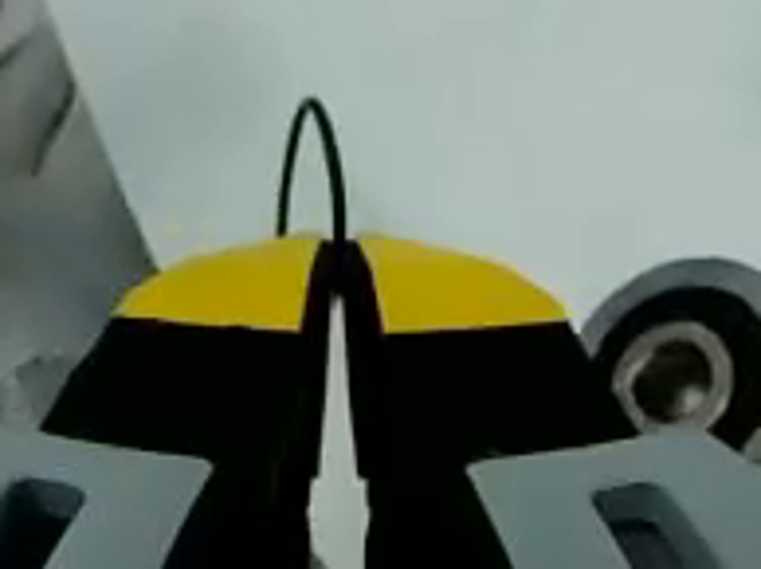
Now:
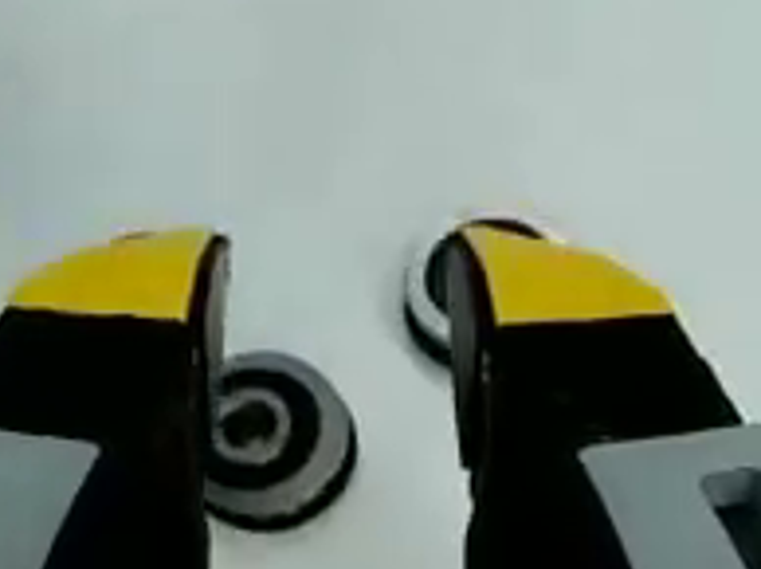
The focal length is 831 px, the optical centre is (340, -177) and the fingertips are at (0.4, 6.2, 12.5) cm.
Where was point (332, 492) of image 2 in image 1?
out of view
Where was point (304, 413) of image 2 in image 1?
[736, 337]
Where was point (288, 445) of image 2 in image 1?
[731, 391]
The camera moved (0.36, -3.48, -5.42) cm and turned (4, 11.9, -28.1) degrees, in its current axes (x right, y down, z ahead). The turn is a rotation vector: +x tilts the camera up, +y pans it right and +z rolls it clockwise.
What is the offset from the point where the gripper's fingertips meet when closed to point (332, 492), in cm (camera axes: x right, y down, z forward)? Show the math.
In image 1: out of view, so can't triangulate
Depth ≈ 13.9 cm
Right of the camera ≈ -0.2 cm
Down from the camera ≈ 14.7 cm
From the fingertips = (right, down, depth) - fingertips = (-0.2, 14.7, 13.9) - (0.4, 6.2, 12.5) = (-0.6, 8.5, 1.4) cm
Is that point where the fingertips would close? no
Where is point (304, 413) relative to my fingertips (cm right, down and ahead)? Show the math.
In image 1: (736, 337)
Lens distortion: too large to triangulate
Depth ≈ 14.7 cm
Right of the camera ≈ -0.8 cm
Down from the camera ≈ 12.8 cm
From the fingertips = (right, down, depth) - fingertips = (-0.8, 12.8, 14.7) - (0.4, 6.2, 12.5) = (-1.2, 6.6, 2.2) cm
Is that point where the fingertips would close? no
